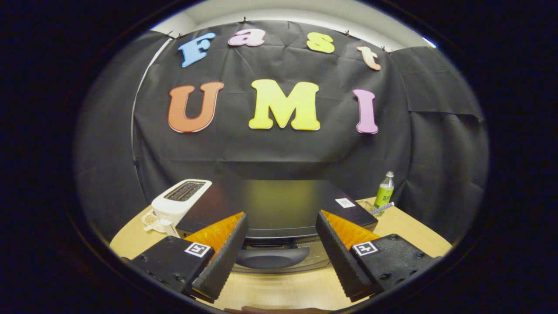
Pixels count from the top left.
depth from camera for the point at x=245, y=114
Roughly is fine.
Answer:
Roughly 0.64 m.
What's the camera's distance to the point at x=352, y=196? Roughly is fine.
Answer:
0.74 m, roughly.
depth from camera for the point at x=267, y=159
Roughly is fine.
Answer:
That's 0.67 m.
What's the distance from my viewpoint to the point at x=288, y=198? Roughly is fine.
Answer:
Close to 0.28 m.
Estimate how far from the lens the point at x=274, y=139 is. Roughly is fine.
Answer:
Somewhere near 0.67 m.
